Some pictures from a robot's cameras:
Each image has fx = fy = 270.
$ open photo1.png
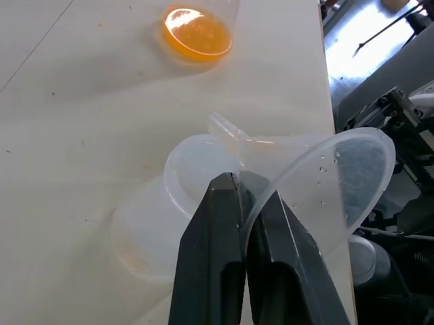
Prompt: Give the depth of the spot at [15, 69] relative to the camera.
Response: 232 mm

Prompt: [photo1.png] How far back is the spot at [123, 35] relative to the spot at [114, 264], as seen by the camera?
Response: 99 mm

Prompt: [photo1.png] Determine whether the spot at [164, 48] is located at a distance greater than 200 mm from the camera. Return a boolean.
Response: true

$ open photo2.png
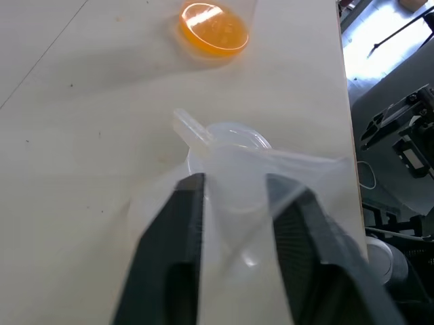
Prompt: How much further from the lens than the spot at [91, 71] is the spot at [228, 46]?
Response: 71 mm

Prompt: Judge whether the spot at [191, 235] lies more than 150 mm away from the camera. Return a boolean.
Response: false

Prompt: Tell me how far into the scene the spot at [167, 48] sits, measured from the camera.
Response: 287 mm

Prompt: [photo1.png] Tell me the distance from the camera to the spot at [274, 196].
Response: 74 mm

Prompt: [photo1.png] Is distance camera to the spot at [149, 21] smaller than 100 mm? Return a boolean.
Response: false

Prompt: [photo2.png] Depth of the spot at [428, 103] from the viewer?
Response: 226 mm

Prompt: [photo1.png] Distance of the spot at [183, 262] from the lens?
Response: 61 mm

